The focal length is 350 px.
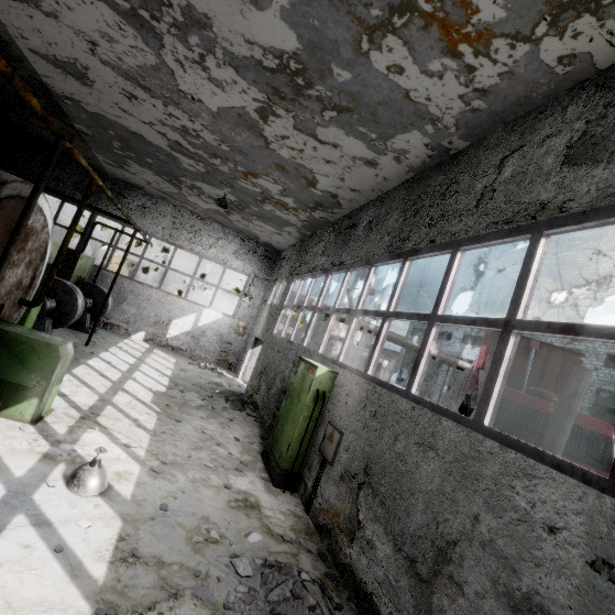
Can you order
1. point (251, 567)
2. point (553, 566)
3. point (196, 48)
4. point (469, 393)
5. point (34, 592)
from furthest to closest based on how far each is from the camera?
point (469, 393)
point (196, 48)
point (251, 567)
point (34, 592)
point (553, 566)

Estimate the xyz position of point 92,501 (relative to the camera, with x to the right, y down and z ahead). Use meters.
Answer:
(-2.76, 2.48, 4.47)

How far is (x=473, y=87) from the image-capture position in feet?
15.9

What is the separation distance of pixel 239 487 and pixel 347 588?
2.40 metres

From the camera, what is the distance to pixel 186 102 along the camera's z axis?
25.3 ft

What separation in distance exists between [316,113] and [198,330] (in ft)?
44.7

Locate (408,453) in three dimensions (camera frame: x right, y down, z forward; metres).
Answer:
(1.29, 1.87, 4.63)

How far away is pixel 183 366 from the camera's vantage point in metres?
14.8

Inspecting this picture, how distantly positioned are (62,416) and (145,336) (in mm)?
11343

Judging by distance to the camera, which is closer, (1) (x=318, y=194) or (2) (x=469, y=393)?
(1) (x=318, y=194)

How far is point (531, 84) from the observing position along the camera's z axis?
4.51 m

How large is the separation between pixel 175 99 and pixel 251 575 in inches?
352

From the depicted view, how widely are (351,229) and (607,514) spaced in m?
8.12

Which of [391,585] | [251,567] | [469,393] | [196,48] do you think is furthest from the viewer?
[469,393]

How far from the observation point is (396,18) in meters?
4.24

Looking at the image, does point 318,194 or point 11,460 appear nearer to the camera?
point 11,460

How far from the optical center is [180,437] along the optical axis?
24.7 feet

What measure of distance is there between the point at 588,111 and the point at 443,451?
4.16m

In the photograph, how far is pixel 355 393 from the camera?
6.37m

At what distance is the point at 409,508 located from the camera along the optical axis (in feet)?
14.0

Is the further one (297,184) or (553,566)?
(297,184)

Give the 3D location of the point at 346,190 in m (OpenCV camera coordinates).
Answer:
(0.99, -3.08, 9.24)

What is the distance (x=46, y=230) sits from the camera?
22.2 feet
